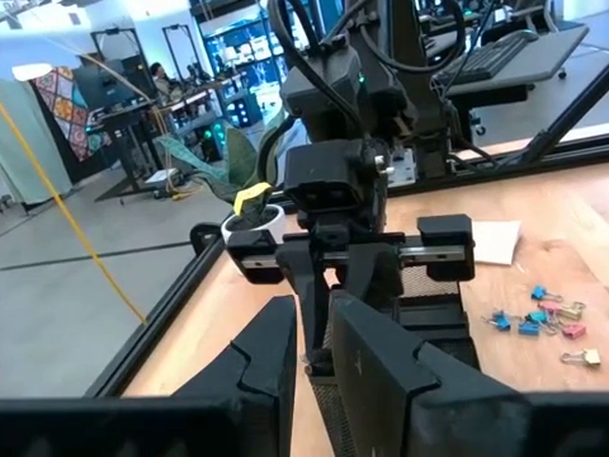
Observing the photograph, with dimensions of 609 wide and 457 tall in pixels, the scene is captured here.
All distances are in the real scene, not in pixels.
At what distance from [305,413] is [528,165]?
52.8 centimetres

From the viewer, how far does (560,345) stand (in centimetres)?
35.7

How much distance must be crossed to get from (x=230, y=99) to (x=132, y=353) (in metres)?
4.68

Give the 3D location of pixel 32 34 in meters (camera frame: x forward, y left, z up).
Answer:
(4.557, 3.193, 2.275)

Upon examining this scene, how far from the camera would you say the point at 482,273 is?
1.545 feet

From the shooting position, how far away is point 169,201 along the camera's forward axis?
410.5cm

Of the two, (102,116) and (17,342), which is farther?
(102,116)

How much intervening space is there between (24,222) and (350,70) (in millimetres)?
5780

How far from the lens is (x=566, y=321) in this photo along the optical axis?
1.243ft

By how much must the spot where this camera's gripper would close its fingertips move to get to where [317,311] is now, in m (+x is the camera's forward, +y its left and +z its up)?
(0.170, -0.007, -0.036)

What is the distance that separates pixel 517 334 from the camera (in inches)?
14.93

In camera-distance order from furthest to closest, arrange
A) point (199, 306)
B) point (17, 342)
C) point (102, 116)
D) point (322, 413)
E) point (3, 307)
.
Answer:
1. point (102, 116)
2. point (3, 307)
3. point (17, 342)
4. point (199, 306)
5. point (322, 413)

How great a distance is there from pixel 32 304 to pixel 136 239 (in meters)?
0.92

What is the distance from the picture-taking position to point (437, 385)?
61 mm

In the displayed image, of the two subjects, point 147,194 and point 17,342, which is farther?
point 147,194

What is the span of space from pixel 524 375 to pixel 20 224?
230.15 inches

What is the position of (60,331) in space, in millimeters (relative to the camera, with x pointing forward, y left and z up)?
(2288, 1436, -608)

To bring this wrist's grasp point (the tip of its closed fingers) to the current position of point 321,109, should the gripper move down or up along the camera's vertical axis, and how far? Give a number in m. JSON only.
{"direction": "up", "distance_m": 0.104}

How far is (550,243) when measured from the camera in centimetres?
49.3

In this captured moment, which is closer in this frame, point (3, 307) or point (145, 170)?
point (3, 307)

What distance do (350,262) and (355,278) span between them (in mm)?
13

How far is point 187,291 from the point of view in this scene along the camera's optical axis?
58.7 centimetres

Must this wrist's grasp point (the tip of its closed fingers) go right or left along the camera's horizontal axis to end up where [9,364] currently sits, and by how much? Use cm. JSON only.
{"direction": "left", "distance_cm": 161.1}

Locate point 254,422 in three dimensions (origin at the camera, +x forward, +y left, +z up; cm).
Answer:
(4.0, 0.5, -1.9)

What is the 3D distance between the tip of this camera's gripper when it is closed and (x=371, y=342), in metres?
0.03

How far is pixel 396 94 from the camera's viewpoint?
0.35 m

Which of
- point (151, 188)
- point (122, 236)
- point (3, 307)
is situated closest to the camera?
point (3, 307)
